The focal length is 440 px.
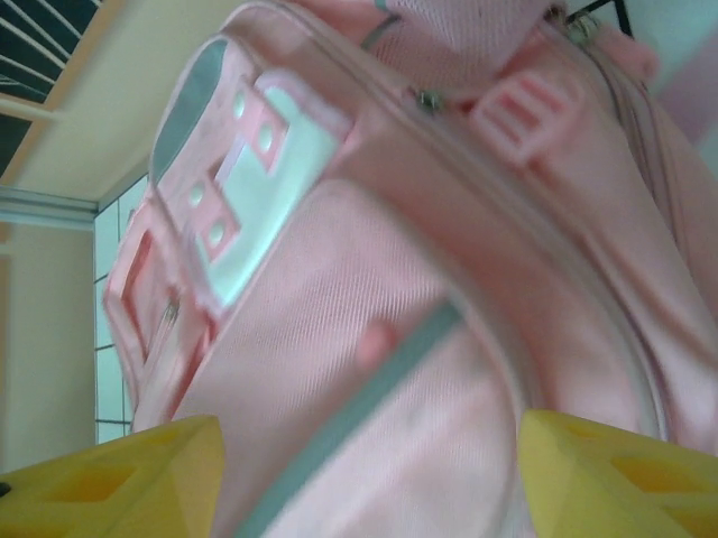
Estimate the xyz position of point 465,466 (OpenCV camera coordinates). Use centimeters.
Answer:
(3.1, 5.6, 12.9)

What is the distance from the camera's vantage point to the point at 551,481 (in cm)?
7.7

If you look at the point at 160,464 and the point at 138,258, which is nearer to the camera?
the point at 160,464

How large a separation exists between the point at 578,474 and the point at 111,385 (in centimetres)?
65.0

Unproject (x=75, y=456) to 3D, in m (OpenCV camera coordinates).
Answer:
(-0.047, 0.030, 0.072)

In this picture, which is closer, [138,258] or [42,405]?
[138,258]

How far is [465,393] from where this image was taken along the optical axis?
129 millimetres

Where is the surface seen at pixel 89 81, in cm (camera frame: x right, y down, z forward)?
(-25.6, -18.3, 41.7)

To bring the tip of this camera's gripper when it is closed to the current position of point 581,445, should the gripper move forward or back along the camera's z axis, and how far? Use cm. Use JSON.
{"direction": "back", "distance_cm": 2.0}

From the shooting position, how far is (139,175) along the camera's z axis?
1.822 feet

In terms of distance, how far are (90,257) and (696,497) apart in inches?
32.00

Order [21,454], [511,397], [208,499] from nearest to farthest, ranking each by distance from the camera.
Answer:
[208,499], [511,397], [21,454]

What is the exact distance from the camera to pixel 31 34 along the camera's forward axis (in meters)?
0.36

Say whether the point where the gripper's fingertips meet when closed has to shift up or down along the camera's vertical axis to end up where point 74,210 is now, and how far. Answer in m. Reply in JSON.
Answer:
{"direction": "up", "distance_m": 0.136}

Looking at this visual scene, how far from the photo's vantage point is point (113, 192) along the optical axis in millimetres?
618

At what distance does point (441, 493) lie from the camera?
0.13 meters

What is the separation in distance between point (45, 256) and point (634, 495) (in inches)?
31.84

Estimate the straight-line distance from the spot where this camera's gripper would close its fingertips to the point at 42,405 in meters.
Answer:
0.73

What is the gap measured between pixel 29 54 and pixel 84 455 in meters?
0.45

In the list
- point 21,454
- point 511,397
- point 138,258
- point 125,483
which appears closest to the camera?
point 125,483

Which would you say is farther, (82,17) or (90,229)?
(90,229)

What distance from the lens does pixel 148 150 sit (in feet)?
1.79

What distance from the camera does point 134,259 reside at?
1.081 feet

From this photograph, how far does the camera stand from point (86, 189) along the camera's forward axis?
643 mm

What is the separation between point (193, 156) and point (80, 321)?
1.873 feet

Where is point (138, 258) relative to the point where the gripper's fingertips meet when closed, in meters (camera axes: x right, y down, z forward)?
(-0.165, -0.046, 0.233)
